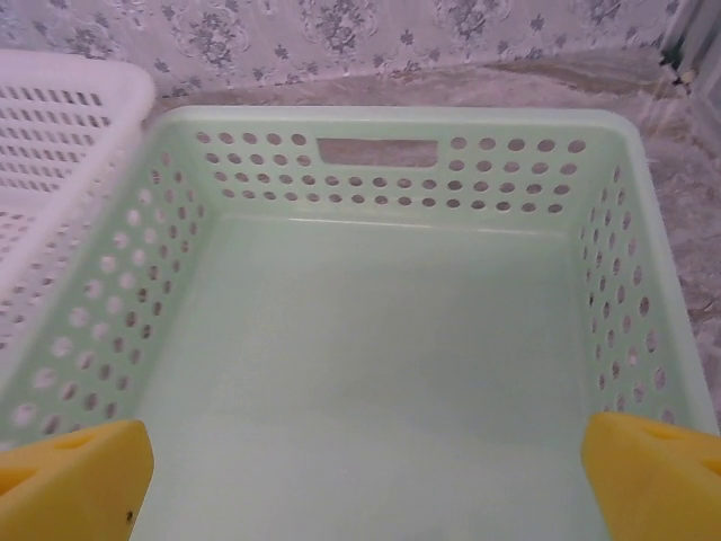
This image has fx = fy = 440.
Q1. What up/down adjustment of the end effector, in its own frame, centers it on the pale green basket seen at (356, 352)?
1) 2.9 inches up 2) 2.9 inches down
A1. 2

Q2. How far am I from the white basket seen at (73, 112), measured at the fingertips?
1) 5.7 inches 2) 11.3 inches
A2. 2

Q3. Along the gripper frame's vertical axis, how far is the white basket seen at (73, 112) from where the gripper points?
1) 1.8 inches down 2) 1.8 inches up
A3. 2

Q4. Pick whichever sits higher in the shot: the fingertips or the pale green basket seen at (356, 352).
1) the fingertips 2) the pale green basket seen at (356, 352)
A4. 2

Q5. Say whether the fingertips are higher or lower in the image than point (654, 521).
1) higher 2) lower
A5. 1

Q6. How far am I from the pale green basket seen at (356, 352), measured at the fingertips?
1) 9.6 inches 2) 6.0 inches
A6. 2

